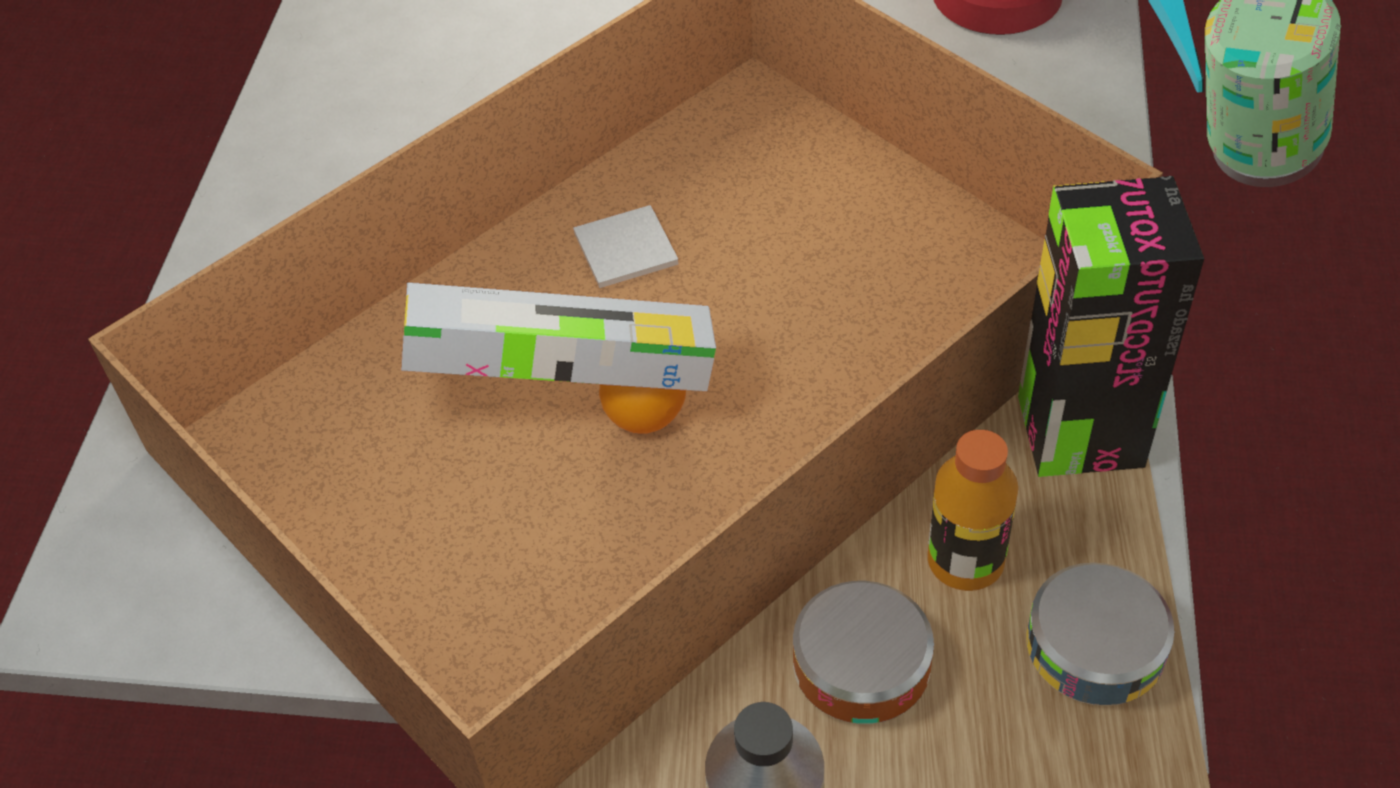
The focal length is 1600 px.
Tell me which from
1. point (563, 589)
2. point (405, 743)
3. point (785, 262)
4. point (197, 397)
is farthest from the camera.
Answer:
point (405, 743)

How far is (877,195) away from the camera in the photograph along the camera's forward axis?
4.104 ft

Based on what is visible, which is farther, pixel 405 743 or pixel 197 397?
pixel 405 743

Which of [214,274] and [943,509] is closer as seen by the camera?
[943,509]

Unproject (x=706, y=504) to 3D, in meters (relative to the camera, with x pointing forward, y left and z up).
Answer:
(1.071, -0.004, -0.074)

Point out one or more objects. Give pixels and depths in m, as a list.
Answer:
- box (1106, 323): 0.958 m

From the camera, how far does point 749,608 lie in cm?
100.3

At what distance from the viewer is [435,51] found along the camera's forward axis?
55.01 inches

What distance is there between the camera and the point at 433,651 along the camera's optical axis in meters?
1.01

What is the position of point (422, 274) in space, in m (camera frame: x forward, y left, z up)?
(1.220, 0.212, 0.091)

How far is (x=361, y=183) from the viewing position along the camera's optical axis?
1.12m

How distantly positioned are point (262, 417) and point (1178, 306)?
2.062ft

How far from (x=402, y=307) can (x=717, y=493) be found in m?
0.30

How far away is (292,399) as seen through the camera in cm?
114.6

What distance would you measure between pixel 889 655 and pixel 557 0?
0.74m

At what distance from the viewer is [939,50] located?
117.8cm

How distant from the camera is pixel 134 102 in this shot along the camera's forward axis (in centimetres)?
234.3

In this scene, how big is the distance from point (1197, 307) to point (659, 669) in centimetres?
124.9
